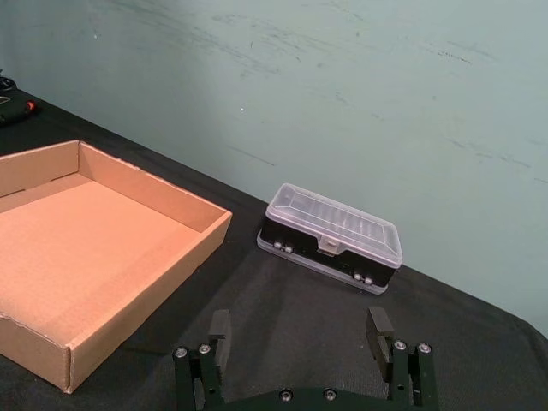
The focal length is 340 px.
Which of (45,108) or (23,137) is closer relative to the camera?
(23,137)

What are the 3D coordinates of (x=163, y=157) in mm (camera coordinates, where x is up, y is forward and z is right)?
(72, 496, -161)

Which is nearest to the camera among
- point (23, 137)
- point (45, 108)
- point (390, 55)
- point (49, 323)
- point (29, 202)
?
point (49, 323)

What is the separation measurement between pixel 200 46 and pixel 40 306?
2.045 ft

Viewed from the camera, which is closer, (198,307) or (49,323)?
(49,323)

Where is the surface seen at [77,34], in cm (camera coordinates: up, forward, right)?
(41.1, 80.0, -46.9)

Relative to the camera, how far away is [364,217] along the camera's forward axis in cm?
41.7

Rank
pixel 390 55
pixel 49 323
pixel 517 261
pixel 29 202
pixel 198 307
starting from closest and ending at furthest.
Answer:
pixel 49 323 < pixel 198 307 < pixel 29 202 < pixel 390 55 < pixel 517 261

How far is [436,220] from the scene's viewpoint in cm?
67.1

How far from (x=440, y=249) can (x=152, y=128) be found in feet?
2.32

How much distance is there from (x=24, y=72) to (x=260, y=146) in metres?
0.70

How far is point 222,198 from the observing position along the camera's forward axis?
44.9 centimetres

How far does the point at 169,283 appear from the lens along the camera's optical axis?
0.870ft

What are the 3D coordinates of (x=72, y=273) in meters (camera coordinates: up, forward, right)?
(-0.054, 0.266, -0.160)

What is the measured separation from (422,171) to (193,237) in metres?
0.48

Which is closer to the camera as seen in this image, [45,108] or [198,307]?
[198,307]

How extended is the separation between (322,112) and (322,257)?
15.31 inches

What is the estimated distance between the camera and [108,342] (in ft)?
0.68

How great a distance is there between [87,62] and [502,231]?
992 millimetres

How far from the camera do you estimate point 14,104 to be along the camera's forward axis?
1.460 feet

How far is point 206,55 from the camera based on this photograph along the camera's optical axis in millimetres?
708

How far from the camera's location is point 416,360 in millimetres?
130

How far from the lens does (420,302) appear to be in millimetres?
392
